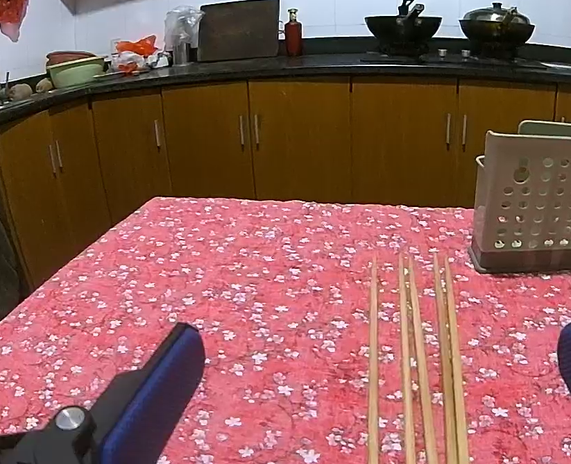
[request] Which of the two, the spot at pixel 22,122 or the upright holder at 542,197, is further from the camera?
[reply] the spot at pixel 22,122
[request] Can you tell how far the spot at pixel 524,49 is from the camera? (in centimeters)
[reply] 167.4 cm
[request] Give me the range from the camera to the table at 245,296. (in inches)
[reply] 15.6 in
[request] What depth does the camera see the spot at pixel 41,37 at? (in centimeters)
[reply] 193.8 cm
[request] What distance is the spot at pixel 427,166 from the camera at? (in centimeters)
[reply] 148.8 cm
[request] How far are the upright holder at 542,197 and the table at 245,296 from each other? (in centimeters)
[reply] 29.6 cm
